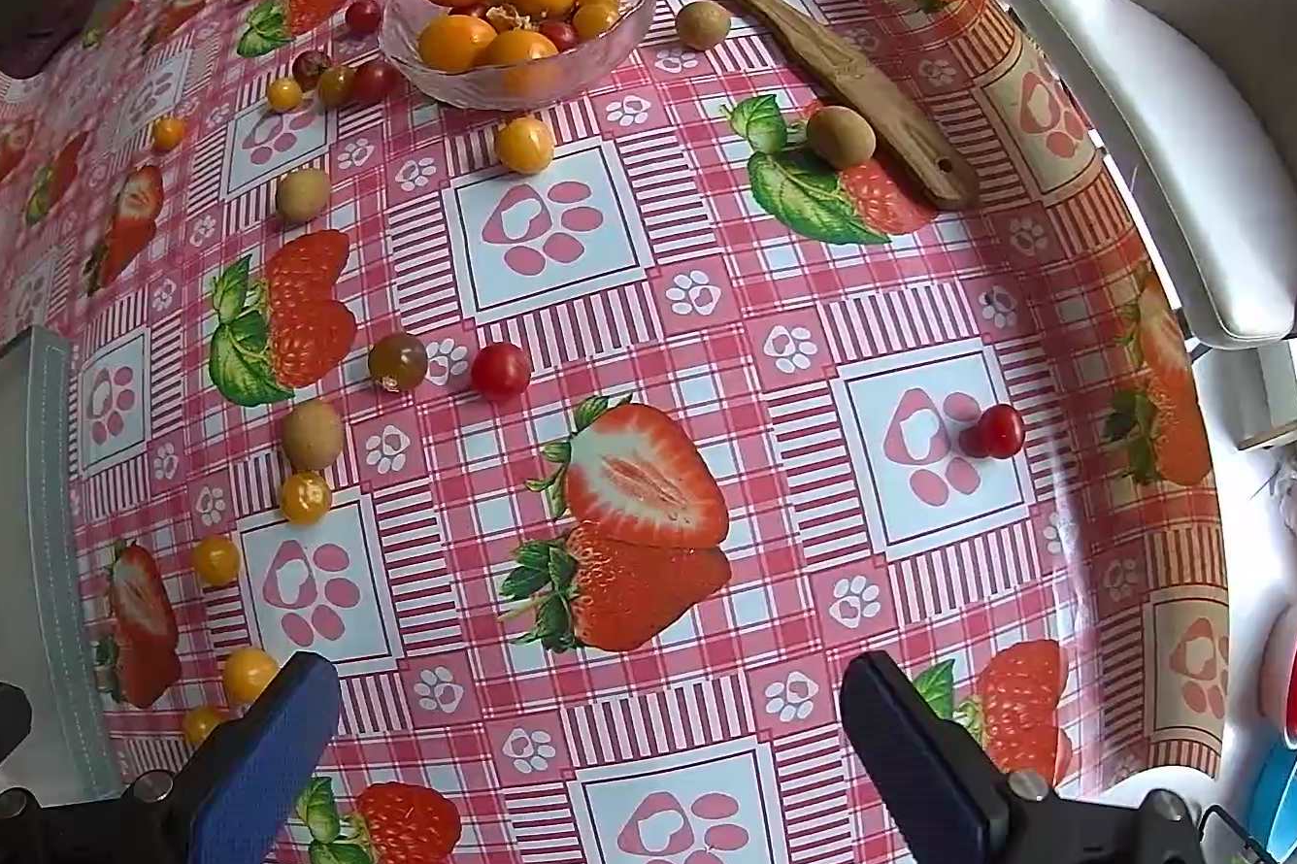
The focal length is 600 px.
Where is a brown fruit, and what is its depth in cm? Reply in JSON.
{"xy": [842, 138], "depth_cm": 18.8}
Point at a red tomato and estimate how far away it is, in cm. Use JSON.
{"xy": [998, 427], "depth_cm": 17.8}
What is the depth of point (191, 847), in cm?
5.5
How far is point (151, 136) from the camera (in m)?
0.250
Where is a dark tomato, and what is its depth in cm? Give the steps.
Pixel: (502, 370)
Endpoints: (471, 372), (531, 372)
Span in pixels = 531 - 471 = 60 px
Actual span: about 2.2 cm
Distance = focal length * actual span / span in pixels = 600 * 2.2 / 60 = 22.0 cm
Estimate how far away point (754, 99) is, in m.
0.215
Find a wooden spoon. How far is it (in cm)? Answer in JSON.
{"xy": [831, 59], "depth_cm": 20.4}
